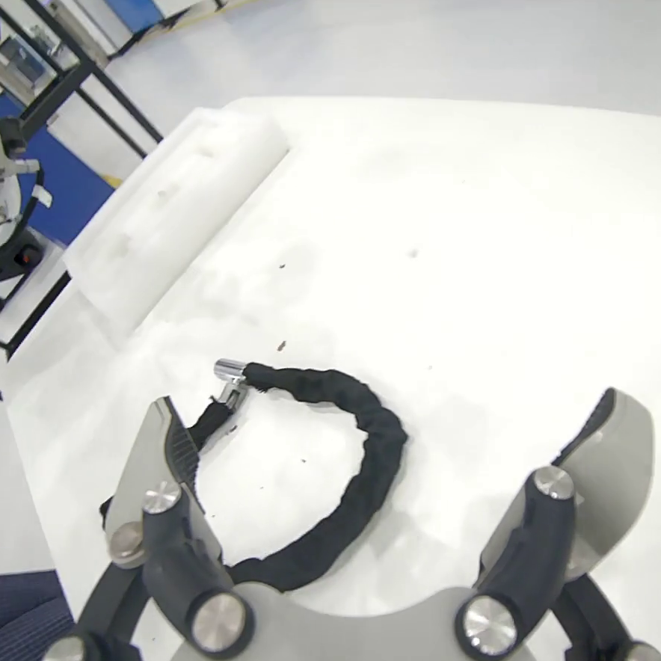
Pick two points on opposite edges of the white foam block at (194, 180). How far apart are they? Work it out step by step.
True span ≈ 29.4 cm
Edges: (90, 302), (252, 114)
Span in pixels = √((252 - 90)² + (302 - 114)²) = 248 px
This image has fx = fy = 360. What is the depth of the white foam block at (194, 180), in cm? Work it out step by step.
Depth = focal length · true span / span in pixels = 360 · 29.4 / 248 = 42.7 cm
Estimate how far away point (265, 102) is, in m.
0.536
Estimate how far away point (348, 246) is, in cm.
33.3
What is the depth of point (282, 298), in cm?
33.9
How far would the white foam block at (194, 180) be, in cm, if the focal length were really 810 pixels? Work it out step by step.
Depth = focal length · true span / span in pixels = 810 · 29.4 / 248 = 96.0 cm
